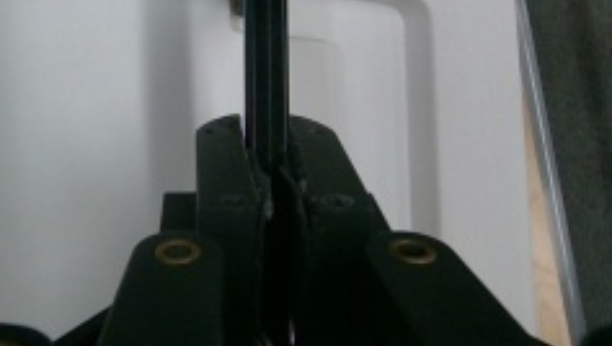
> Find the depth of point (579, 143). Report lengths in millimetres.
It's 1401 millimetres away.
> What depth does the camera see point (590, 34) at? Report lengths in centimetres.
Point (590, 34) sits about 144.6 centimetres away.
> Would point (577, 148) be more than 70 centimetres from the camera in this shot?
Yes.
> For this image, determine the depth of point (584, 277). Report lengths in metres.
Around 1.372 metres.
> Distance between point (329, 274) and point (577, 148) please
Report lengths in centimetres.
Straight line: 145.2 centimetres.
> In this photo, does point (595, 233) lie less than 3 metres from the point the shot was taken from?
Yes.
